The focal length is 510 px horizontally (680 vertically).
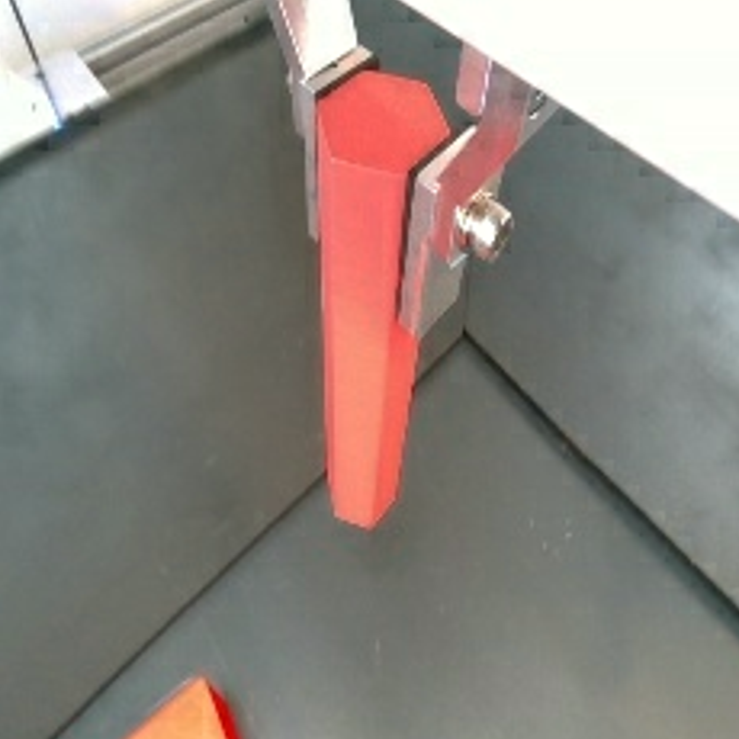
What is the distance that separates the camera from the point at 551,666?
305mm

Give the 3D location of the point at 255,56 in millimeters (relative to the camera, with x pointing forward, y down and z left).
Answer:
(310, -148, 72)

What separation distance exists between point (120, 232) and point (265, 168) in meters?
0.092

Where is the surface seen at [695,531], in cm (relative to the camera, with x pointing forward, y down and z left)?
(32.3, 7.6, -20.4)

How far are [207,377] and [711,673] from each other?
0.329 meters

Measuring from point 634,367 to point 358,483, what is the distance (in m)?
0.229

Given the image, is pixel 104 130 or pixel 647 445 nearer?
pixel 104 130

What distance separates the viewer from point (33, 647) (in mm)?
268

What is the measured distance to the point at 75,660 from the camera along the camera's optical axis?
10.98 inches

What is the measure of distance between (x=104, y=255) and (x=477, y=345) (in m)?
0.276

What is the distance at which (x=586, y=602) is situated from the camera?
0.322m

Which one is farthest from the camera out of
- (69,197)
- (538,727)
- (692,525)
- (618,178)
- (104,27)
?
(104,27)

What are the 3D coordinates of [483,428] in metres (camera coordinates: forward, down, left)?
(0.378, 0.033, -0.084)

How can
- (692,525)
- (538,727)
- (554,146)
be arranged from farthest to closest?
(554,146) > (692,525) > (538,727)

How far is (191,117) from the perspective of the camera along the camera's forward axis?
0.960 feet

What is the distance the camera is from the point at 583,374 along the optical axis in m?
0.361

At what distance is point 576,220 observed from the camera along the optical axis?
0.364 m

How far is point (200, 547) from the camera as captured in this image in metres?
0.311

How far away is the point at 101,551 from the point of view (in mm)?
282

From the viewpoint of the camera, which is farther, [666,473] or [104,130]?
[666,473]

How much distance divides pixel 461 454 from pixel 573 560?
0.089m

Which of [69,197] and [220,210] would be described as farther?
[220,210]

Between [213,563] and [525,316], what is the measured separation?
0.257 meters
